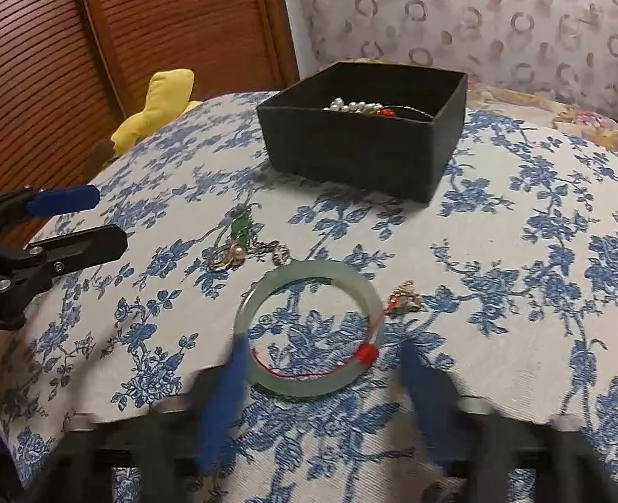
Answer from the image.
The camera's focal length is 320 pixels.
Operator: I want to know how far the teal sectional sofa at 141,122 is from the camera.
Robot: Not in frame
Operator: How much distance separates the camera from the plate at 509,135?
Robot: No plate in view
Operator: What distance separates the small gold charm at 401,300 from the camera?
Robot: 15.1 centimetres
